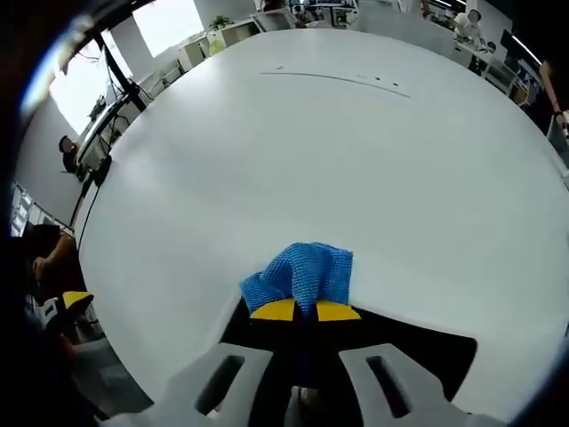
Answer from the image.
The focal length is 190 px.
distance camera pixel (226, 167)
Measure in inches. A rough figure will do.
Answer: About 8 inches from the camera.
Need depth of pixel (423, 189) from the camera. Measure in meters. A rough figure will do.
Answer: It's about 0.16 meters away.
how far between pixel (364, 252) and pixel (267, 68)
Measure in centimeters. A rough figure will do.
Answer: My estimate is 43 centimeters.
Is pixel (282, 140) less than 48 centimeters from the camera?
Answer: Yes
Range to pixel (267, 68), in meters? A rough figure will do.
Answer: 0.33 meters from the camera.
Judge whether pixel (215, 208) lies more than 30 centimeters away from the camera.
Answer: No
